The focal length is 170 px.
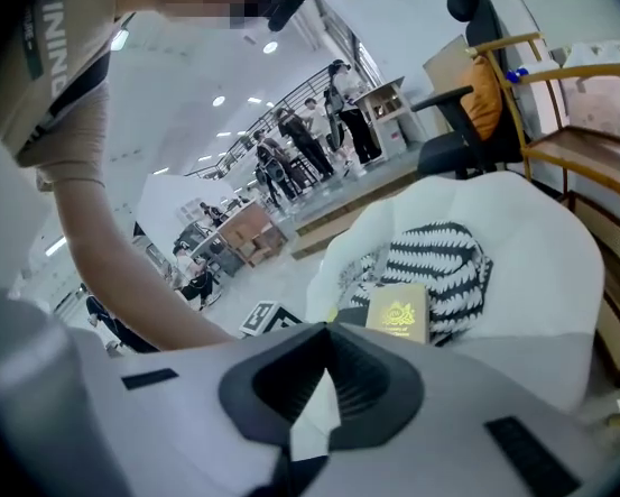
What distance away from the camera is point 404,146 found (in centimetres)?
166.1

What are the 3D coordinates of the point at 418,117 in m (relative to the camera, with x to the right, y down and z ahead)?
(1.090, -1.359, 1.227)

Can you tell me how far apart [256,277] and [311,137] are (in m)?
2.674

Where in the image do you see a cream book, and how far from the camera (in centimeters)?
(399, 313), 38.4 centimeters

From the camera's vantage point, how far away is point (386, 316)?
1.327 feet

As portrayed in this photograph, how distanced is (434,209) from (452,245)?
0.178 metres

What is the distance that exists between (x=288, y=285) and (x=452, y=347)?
4.347ft

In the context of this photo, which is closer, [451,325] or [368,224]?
[451,325]

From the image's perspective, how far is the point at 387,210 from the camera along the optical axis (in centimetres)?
62.5

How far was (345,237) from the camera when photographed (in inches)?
30.17

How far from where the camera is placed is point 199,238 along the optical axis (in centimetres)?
357.6

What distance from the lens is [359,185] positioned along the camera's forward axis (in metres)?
1.750

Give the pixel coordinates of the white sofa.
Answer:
(528, 254)

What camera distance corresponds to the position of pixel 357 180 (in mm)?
1893

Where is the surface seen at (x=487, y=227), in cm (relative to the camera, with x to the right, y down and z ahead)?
(41.6, -4.5, 27.0)

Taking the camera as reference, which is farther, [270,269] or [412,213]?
[270,269]

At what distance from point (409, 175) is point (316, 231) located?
3.604 feet

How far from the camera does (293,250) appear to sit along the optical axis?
1.807m
